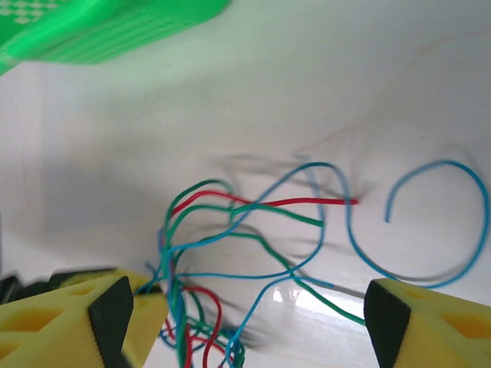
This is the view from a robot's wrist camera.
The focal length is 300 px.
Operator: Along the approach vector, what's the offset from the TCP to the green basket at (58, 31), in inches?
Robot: 4.2 inches.
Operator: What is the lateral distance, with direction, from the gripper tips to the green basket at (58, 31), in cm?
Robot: Left: 9.9 centimetres.
